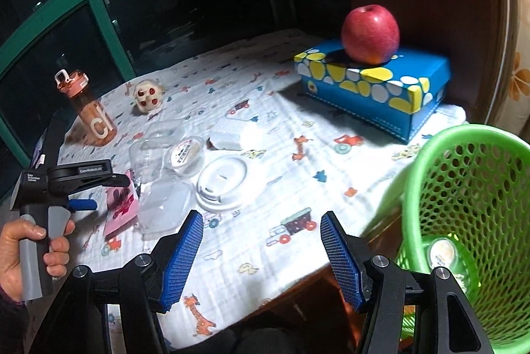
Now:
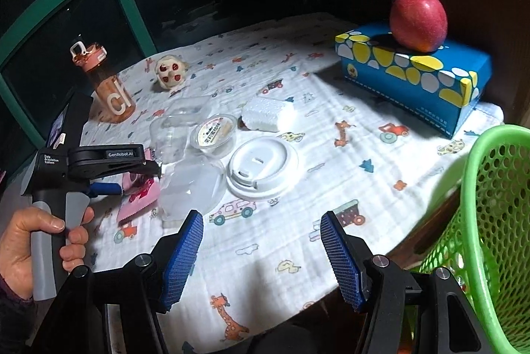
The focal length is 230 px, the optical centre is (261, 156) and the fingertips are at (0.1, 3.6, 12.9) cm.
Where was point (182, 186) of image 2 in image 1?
[157, 202]
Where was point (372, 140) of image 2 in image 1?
[327, 152]
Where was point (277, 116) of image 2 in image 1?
[240, 136]
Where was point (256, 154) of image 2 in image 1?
[221, 171]
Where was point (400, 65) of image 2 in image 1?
[352, 79]
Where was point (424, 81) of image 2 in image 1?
[374, 92]
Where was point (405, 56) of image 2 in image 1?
[355, 71]
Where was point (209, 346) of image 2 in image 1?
[184, 341]
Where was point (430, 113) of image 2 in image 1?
[385, 122]
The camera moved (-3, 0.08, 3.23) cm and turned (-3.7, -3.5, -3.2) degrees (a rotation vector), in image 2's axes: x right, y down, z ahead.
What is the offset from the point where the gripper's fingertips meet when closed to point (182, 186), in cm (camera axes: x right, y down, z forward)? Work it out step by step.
Match in image 1: (157, 202)
Lens distortion: small
Without the rotation = (157, 202) rotated by (3.7, 3.5, 3.2) degrees = (173, 181)
Shift in x = 173 − 182 = -9 px, too small to triangulate
Depth by eye ≈ 27.9 cm
Right of the camera ≈ -10.1 cm
Down from the camera ≈ 3.8 cm
From the fingertips = (right, down, depth) − fingertips = (-10.1, 3.8, 27.9) − (0.1, 3.6, 12.9) = (-10.2, 0.2, 15.0) cm
Is that point where the fingertips would close? no
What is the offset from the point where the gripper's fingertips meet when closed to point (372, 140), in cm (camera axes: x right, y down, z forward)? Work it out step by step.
Match in image 1: (327, 152)
Lens distortion: too large to triangulate
Depth by eye ≈ 26.0 cm
Right of the camera ≈ 13.6 cm
Down from the camera ≈ -1.9 cm
From the fingertips = (right, down, depth) − fingertips = (13.6, -1.9, 26.0) − (0.1, 3.6, 12.9) = (13.5, -5.5, 13.1) cm
Is that point where the fingertips would close? no
